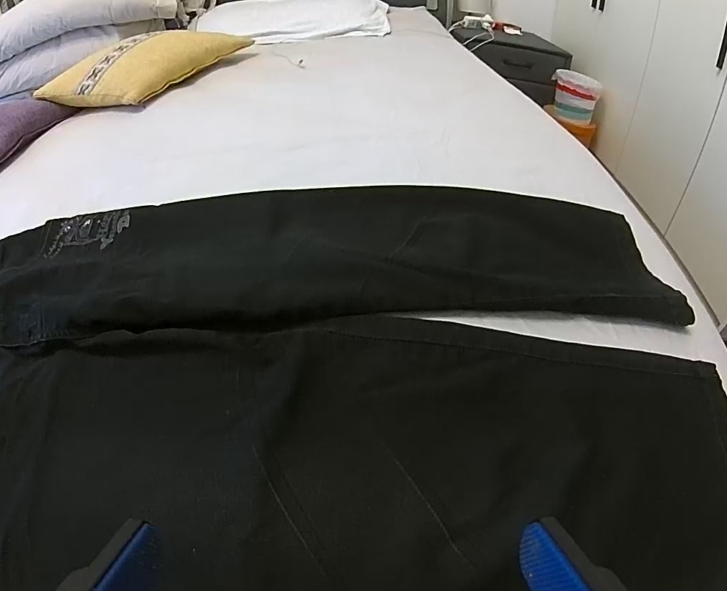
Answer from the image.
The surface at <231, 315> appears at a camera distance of 12 in.
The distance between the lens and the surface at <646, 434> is 10 in.
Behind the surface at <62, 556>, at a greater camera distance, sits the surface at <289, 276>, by 6 in.
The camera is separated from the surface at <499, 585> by 7 in.
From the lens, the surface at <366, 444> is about 10 in away.
